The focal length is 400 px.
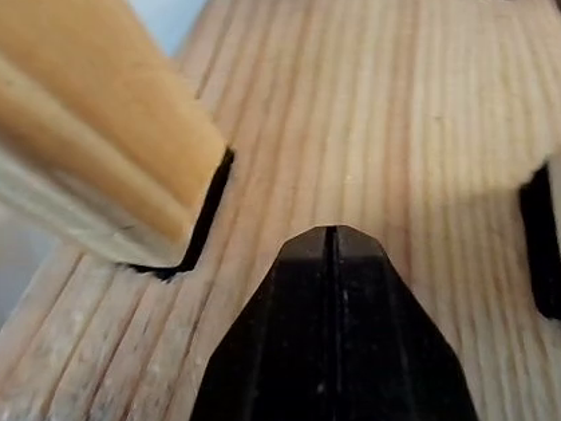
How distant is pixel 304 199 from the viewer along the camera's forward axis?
0.108 m

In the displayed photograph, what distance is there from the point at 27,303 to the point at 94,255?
17mm

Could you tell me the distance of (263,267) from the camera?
9.9cm

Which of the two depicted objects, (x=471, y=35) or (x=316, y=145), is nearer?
(x=316, y=145)

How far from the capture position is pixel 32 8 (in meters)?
0.065

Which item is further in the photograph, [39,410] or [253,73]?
[253,73]

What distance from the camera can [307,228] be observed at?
0.103 meters

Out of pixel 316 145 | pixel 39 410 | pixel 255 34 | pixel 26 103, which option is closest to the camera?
pixel 26 103

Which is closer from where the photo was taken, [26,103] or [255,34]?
[26,103]

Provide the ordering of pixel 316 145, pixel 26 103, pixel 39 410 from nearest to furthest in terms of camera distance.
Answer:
pixel 26 103 → pixel 39 410 → pixel 316 145

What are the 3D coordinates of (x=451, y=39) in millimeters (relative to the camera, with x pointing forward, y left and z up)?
(148, -64, 64)

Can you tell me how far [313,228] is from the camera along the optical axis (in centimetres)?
9.9

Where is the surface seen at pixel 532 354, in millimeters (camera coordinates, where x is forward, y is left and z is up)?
(84, -55, -32)

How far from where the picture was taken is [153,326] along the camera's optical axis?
94 millimetres

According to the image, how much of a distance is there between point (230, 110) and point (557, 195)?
0.094 metres

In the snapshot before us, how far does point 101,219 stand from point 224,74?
70 mm

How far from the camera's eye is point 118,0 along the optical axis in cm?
8.1

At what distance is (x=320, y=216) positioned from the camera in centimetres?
10.5

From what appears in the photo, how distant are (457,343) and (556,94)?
0.303ft

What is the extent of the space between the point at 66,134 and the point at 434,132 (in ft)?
0.307

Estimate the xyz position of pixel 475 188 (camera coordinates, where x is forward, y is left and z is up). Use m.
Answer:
(0.106, -0.053, 0.006)

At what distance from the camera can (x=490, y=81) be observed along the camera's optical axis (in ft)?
0.421
